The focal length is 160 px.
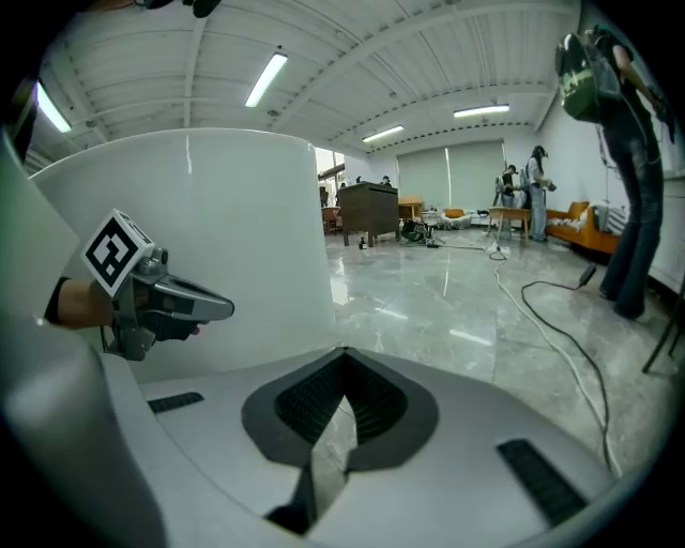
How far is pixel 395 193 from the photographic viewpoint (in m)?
2.149

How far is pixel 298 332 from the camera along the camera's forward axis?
422 mm

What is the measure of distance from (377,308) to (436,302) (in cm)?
24.5

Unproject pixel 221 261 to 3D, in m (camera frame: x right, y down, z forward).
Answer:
(-0.234, -0.019, 0.266)

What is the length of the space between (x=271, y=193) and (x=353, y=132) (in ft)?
17.429

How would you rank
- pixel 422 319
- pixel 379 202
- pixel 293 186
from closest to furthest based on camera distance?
1. pixel 293 186
2. pixel 422 319
3. pixel 379 202

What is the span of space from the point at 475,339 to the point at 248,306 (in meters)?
0.601

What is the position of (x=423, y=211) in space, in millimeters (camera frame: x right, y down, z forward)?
(2834, -2126, 5147)

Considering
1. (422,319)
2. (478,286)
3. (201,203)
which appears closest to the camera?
(201,203)

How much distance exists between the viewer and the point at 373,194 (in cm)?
178.0

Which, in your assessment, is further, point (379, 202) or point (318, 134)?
point (318, 134)

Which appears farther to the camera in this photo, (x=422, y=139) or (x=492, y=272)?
(x=422, y=139)

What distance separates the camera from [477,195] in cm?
386.4

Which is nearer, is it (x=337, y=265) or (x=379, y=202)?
(x=337, y=265)

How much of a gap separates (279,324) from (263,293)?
9.5 cm

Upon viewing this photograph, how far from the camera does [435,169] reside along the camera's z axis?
175.16 inches

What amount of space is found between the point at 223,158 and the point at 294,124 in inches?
182.46

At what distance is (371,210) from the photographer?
71.11 inches

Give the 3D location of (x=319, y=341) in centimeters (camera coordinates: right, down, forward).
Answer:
(-7.2, 21.6, 46.8)

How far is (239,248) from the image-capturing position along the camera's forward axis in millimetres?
288

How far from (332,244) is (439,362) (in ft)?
7.671

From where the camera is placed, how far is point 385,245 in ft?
6.441

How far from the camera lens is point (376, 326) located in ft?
1.664
